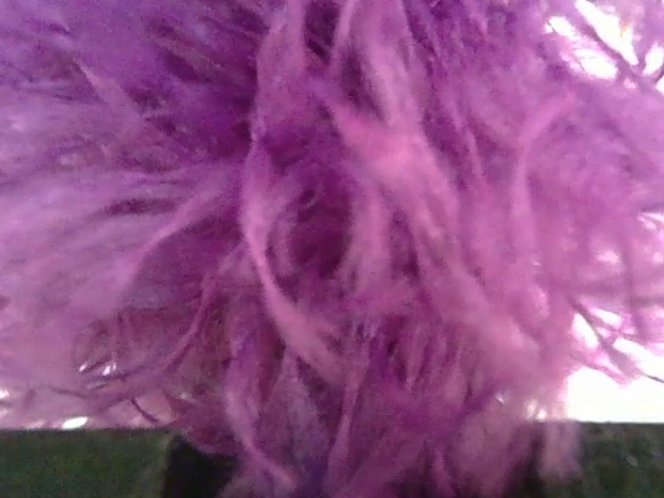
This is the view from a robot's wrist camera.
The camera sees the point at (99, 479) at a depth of 3.5 centimeters.
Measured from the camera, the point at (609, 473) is 3.6 centimeters away.
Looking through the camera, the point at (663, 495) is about 3.1 centimeters away.
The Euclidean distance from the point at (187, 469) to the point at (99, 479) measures 0.9 centimeters.
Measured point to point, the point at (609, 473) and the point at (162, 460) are 3.1 centimeters apart.
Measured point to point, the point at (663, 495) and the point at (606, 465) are 0.6 centimeters apart.
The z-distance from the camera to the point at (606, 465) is 3.6 centimeters.
